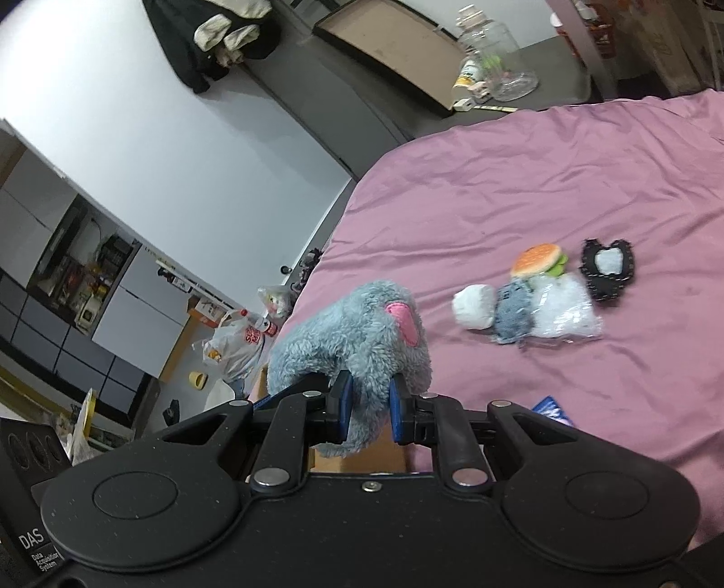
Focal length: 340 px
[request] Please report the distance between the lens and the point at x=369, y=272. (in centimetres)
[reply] Approx. 51.7 cm
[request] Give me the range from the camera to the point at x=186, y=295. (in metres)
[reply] Approx. 2.279 m
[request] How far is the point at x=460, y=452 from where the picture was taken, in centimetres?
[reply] Approx. 6.5 cm
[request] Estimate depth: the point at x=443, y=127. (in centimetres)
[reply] Approx. 69.8 cm
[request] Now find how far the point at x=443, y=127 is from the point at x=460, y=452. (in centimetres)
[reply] Approx. 77.6 cm
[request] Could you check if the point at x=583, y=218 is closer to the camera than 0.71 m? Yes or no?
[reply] Yes
